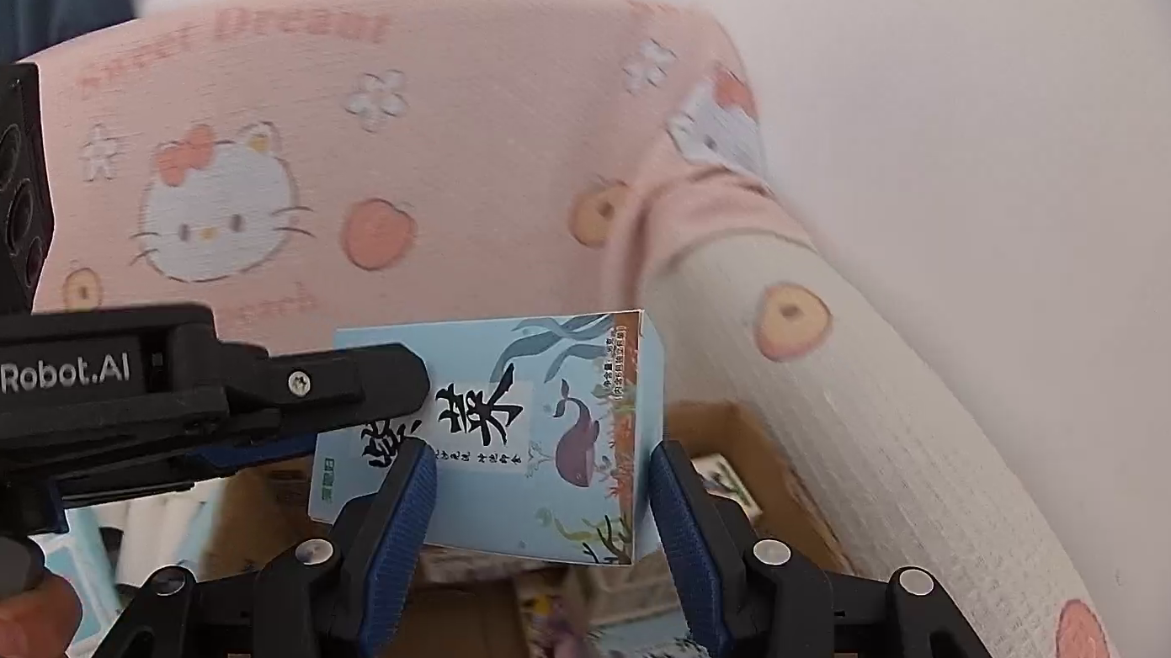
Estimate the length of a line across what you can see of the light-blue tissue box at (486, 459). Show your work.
Physical size ≈ 6.2 cm
Edge pixels: (482, 551), (493, 319)
Size in pixels = √((493 - 482)² + (551 - 319)²) = 232 px
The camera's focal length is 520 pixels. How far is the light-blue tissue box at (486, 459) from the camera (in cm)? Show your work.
Distance = focal length × physical size / size in pixels = 520 × 6.2 / 232 = 13.9 cm
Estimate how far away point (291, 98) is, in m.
0.393
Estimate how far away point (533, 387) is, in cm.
13.1
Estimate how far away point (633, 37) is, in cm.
47.3
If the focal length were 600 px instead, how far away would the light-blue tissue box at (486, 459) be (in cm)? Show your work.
Distance = focal length × physical size / size in pixels = 600 × 6.2 / 232 = 16.0 cm
